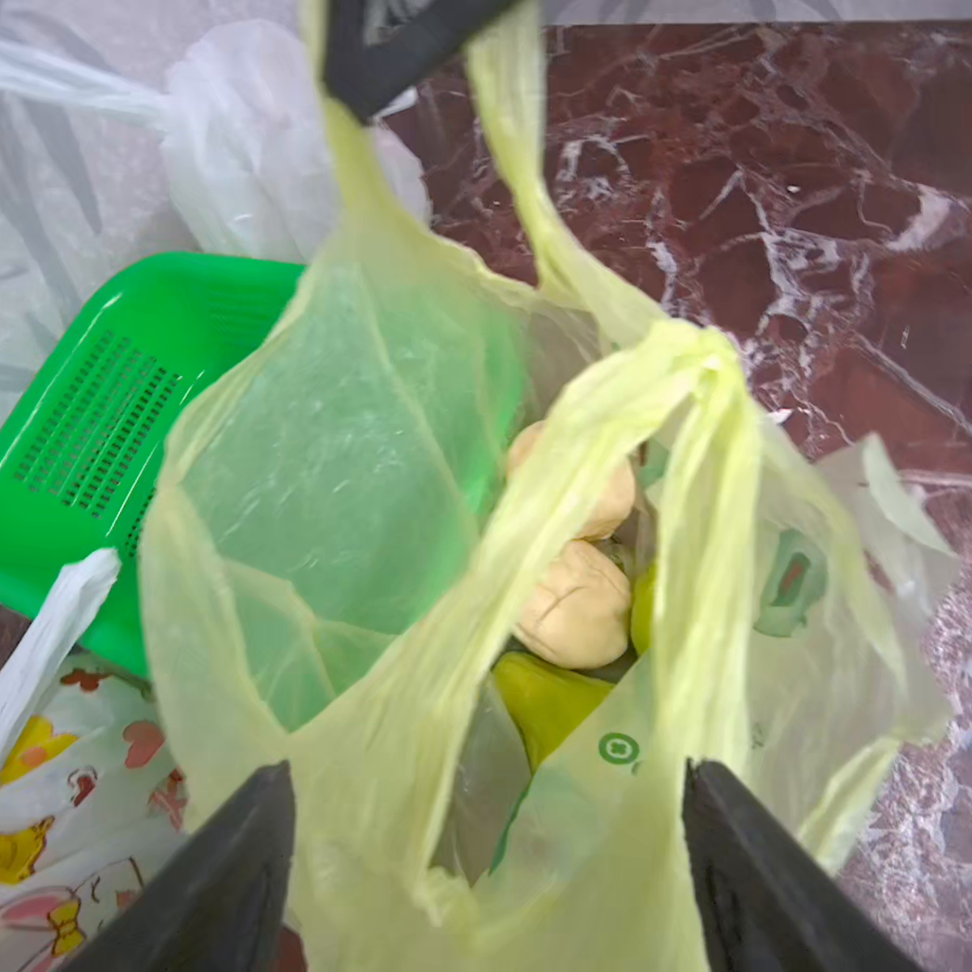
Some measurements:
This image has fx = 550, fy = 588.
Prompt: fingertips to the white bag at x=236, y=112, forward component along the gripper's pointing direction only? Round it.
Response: 39 centimetres along the approach axis.

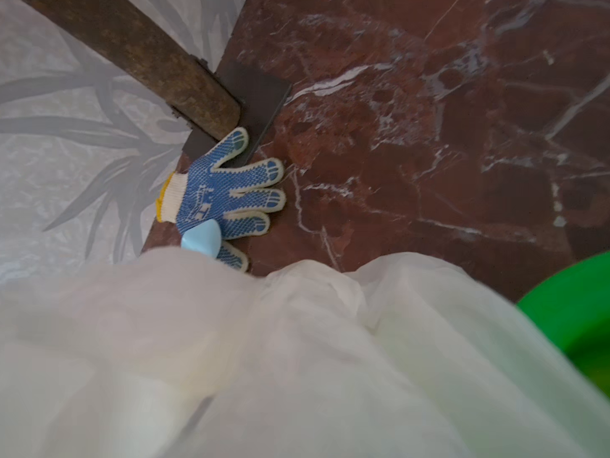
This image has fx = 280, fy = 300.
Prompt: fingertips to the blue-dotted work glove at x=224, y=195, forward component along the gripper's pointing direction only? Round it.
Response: 28 centimetres along the approach axis.

